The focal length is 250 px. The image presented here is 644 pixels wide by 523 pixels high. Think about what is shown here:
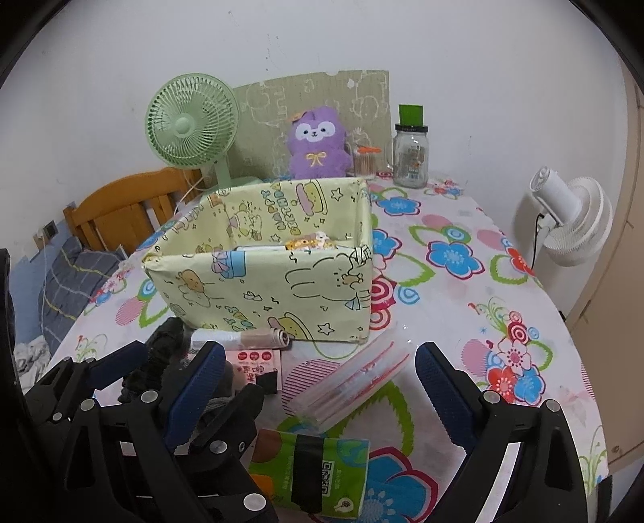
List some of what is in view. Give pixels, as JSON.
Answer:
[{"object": "clear packet", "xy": [350, 378]}]

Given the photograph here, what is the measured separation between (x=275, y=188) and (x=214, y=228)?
9.2cm

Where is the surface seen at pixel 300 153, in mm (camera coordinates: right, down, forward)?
(-43, -270, 499)

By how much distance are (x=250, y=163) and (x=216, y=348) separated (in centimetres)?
65.6

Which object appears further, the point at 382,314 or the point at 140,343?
the point at 382,314

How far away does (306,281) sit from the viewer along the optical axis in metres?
0.166

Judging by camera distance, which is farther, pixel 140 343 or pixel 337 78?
pixel 337 78

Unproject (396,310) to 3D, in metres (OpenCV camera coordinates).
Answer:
(0.076, 0.035, 0.236)

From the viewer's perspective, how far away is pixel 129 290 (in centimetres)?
31.4

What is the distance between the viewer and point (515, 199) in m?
0.577

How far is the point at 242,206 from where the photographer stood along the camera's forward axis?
0.298 m

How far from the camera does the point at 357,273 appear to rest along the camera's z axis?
0.516 ft

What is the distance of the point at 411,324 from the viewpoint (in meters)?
0.221

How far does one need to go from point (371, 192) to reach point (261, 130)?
1.159 feet

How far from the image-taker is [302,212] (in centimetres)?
29.2

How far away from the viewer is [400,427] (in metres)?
0.148

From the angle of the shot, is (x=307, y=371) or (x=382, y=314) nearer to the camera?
(x=307, y=371)

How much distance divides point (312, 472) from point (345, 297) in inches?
4.70
